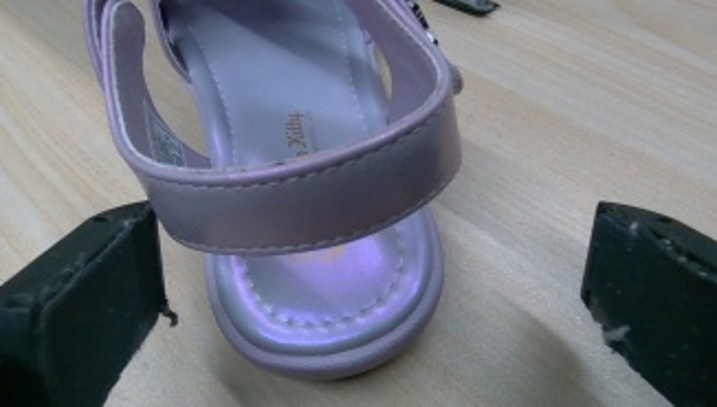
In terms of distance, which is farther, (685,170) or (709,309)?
(685,170)

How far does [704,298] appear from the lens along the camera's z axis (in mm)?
68

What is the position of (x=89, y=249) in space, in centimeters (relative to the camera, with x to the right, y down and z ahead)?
(-3.9, 0.7, 6.7)

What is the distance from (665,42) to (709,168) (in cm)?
5.3

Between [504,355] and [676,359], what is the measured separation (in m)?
0.039

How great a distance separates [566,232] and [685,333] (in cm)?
5.5

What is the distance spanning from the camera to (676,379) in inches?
2.96

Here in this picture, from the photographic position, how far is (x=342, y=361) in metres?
0.097

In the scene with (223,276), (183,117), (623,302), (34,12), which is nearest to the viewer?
(623,302)

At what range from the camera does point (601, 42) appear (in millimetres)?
164

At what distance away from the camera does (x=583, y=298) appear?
10.5 cm

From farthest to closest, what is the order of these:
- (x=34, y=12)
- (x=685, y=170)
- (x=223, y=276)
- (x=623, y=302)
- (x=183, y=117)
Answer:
(x=34, y=12) → (x=183, y=117) → (x=685, y=170) → (x=223, y=276) → (x=623, y=302)

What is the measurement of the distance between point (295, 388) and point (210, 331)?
2.6 centimetres

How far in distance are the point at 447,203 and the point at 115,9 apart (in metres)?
0.091

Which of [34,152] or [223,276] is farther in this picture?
[34,152]

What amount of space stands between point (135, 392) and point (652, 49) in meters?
0.183

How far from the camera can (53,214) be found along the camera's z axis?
0.447 ft

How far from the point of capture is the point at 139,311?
7.8cm

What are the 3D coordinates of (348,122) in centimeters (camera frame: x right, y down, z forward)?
(-0.3, -2.2, 12.7)

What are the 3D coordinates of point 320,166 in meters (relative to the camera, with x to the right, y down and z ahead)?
(-0.006, -0.005, 0.068)

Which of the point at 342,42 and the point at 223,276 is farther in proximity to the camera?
the point at 342,42

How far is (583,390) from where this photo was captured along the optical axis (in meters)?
0.104

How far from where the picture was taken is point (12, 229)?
0.134m
